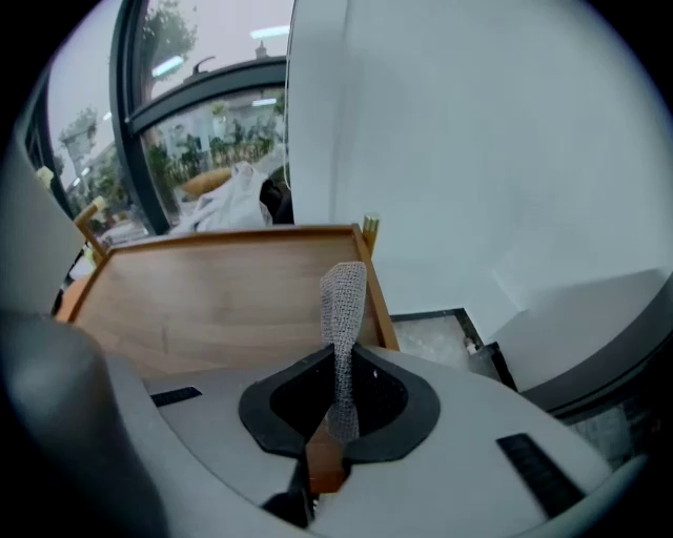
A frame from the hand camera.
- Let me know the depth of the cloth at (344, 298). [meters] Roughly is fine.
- 0.11 m.
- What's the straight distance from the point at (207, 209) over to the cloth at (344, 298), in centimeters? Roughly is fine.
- 64 cm.
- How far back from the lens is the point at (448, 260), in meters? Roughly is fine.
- 0.56 m.
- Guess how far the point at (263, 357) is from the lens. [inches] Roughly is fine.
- 5 in.
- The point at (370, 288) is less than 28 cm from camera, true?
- Yes.
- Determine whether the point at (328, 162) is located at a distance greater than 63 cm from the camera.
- No.
